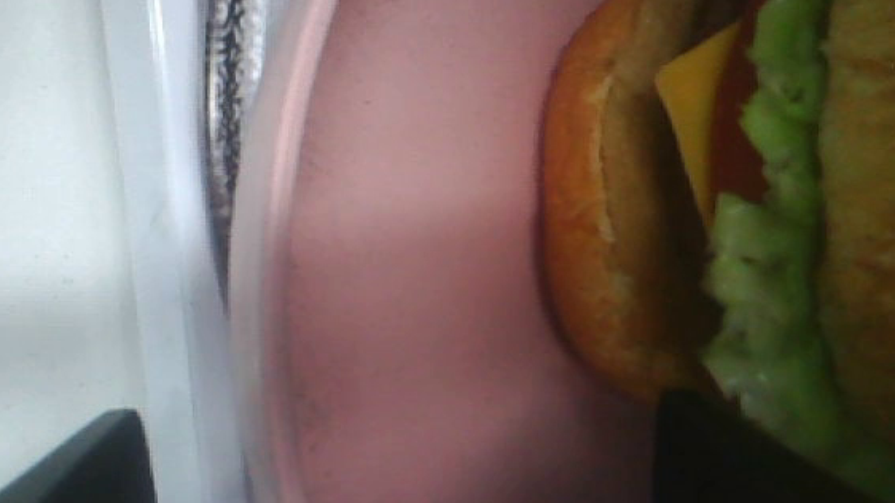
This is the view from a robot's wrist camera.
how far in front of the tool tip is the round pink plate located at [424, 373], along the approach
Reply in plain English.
2.7 cm ahead.
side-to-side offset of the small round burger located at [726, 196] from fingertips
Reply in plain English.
From here, 5.1 cm right.
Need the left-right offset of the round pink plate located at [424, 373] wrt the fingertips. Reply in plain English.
0.6 cm right.
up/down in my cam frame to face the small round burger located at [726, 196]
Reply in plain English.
In the picture, up.
